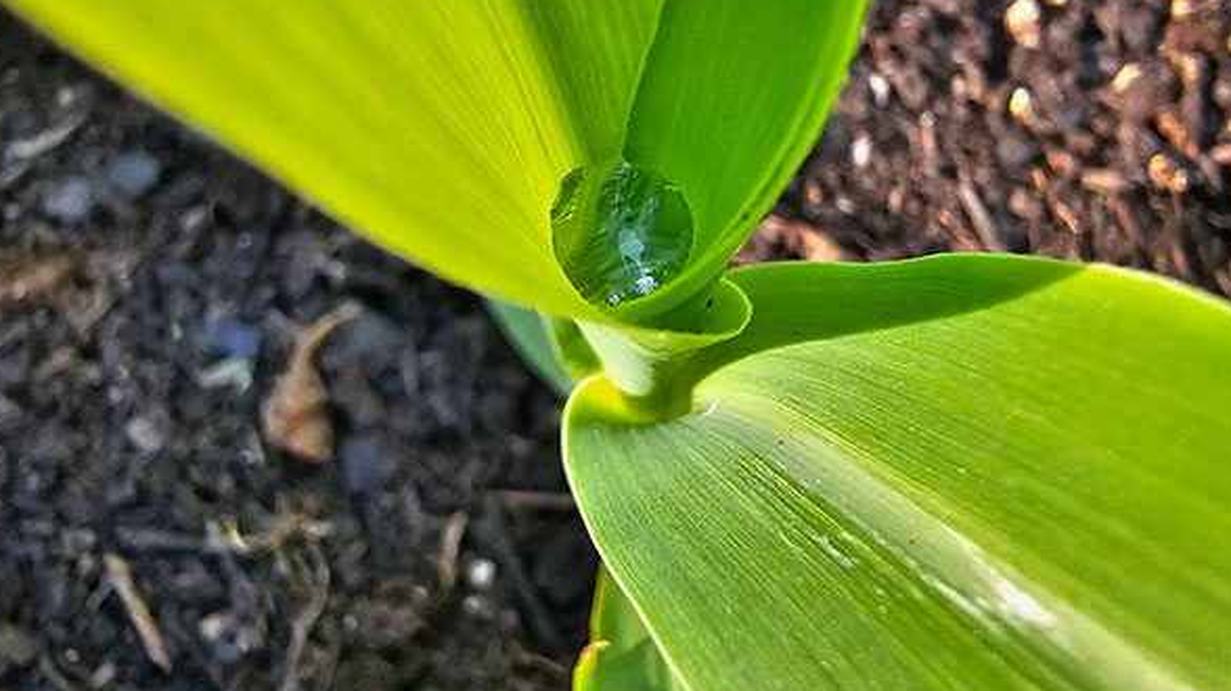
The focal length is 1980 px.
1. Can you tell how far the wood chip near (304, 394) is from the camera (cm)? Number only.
15.3
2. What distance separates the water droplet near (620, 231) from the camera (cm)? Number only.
11.5
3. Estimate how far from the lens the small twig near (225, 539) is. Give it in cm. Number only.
14.9
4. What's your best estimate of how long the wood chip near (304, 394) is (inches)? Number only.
0.4
